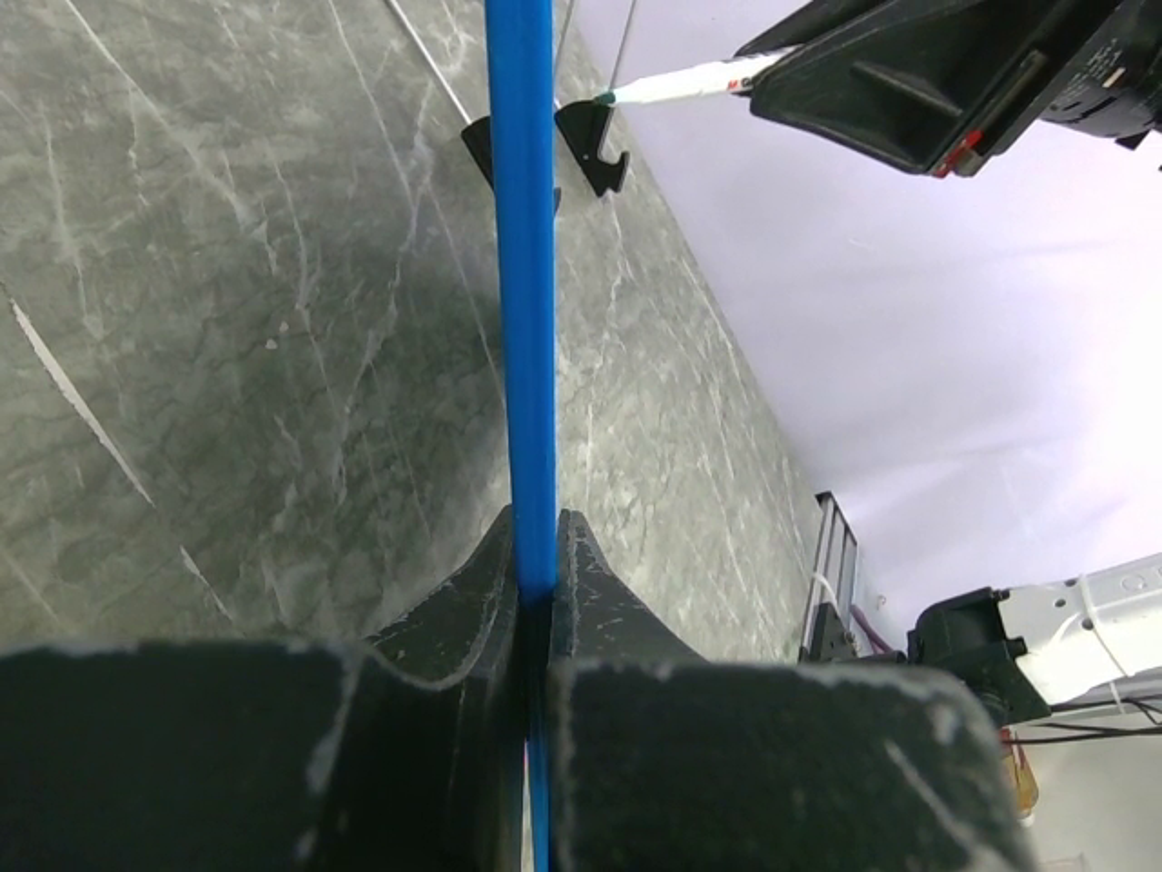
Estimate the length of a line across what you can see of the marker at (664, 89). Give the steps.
Physical size ≈ 5.6 cm
Edges: (598, 102), (764, 70)
Size in pixels = √((764 - 598)² + (102 - 70)²) = 169 px
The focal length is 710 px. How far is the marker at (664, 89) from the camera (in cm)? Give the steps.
Depth = focal length · physical size / size in pixels = 710 · 5.6 / 169 = 23.5 cm
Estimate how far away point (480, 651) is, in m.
0.08
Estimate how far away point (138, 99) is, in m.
0.24
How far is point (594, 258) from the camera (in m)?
0.51
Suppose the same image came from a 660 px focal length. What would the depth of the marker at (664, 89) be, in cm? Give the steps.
Depth = focal length · physical size / size in pixels = 660 · 5.6 / 169 = 21.9 cm
